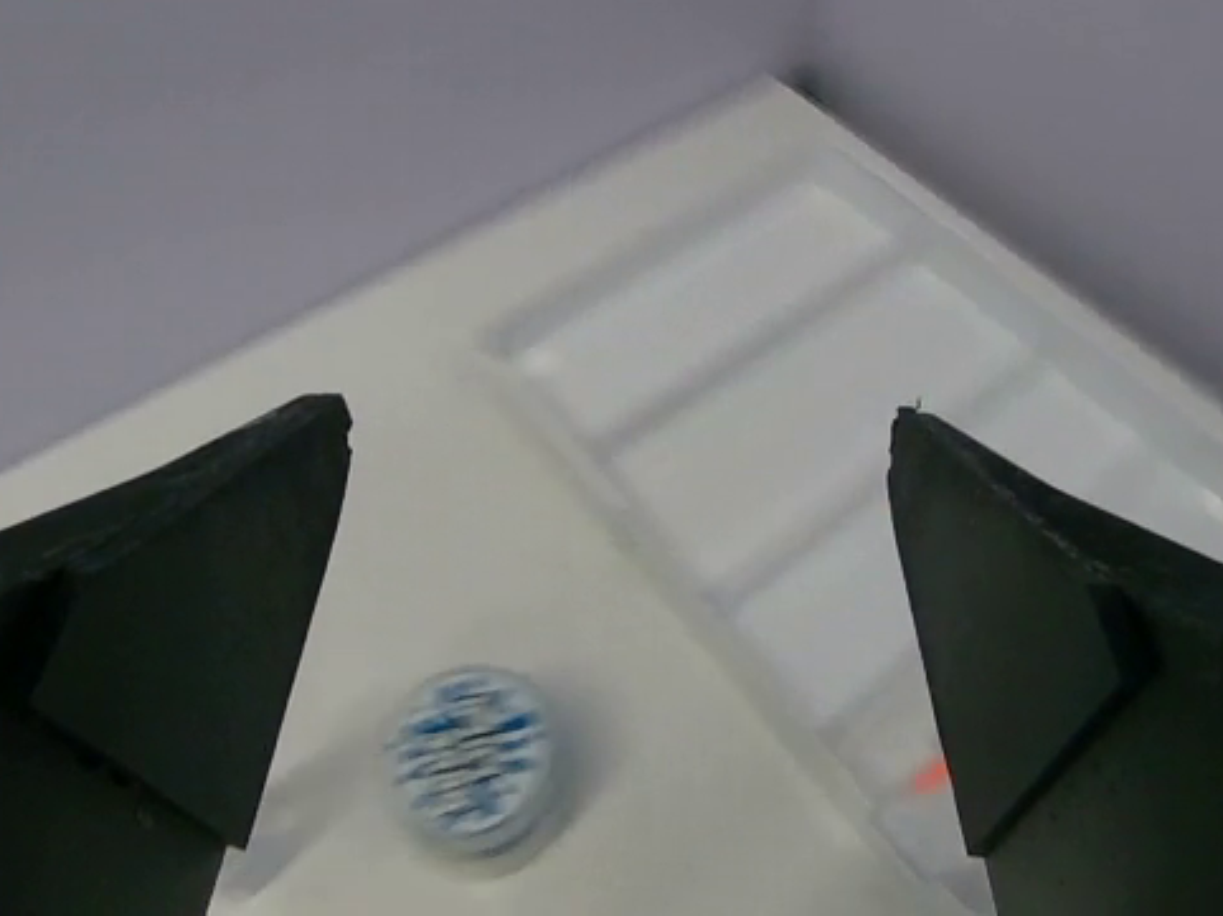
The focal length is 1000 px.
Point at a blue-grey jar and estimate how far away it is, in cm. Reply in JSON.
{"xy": [470, 759], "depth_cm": 36.1}
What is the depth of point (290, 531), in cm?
12.8
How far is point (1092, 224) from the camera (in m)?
0.607
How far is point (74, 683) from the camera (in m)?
0.081
